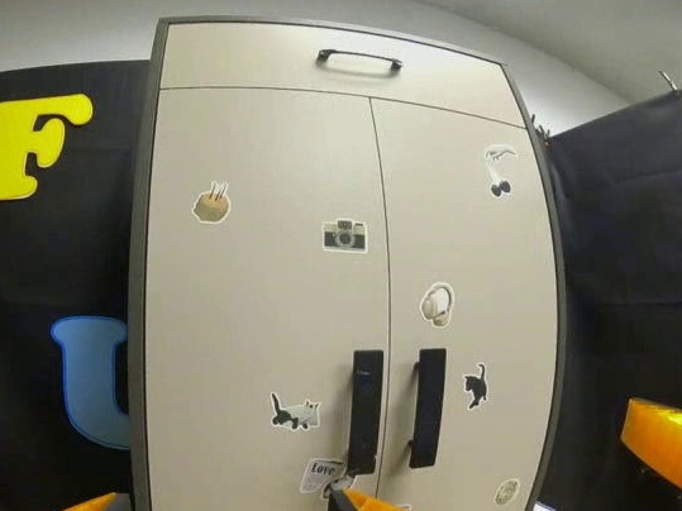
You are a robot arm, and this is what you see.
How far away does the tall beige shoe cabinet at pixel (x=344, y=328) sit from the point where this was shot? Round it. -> 41 cm from the camera.
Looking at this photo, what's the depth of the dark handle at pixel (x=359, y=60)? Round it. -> Approximately 50 cm.
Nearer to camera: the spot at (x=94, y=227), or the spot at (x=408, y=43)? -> Going with the spot at (x=408, y=43).
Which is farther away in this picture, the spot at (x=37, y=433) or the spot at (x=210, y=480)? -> Looks like the spot at (x=37, y=433).
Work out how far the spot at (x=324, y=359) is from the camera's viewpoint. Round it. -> The spot at (x=324, y=359) sits about 40 cm away.
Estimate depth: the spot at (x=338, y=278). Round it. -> Around 42 cm.
